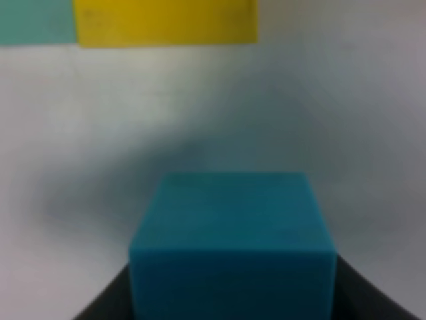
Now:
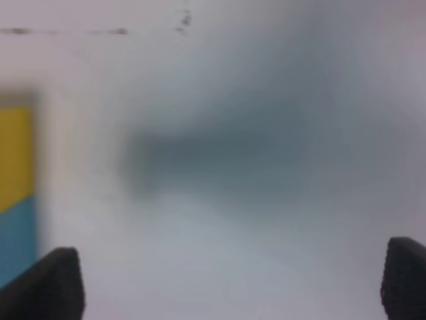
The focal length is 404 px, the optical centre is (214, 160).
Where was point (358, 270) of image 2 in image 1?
out of view
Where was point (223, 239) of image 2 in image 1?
out of view
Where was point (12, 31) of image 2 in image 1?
out of view
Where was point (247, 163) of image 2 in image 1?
out of view
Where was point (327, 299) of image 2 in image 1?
out of view
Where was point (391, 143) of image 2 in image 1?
out of view
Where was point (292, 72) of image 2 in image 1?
out of view
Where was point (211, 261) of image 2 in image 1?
out of view
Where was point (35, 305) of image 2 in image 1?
on the gripper
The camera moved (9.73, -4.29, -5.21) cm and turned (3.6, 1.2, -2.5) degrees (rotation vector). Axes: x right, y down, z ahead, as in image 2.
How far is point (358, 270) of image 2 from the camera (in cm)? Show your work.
Match in image 1: out of view, so can't triangulate
Estimated depth ≈ 19.9 cm
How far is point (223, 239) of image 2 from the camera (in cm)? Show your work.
Match in image 1: out of view, so can't triangulate
Estimated depth ≈ 19.6 cm
